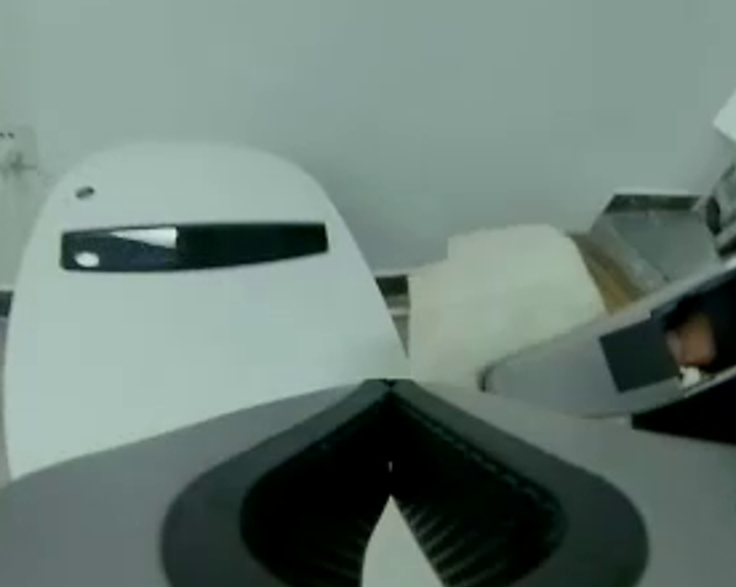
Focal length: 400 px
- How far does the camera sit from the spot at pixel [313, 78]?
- 0.598 metres
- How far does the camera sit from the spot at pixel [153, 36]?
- 0.460 metres
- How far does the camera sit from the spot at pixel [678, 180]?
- 1.349 metres
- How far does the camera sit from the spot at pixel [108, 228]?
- 0.370 metres
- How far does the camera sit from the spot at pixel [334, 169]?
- 0.760 metres
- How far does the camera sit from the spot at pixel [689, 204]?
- 1.550 metres
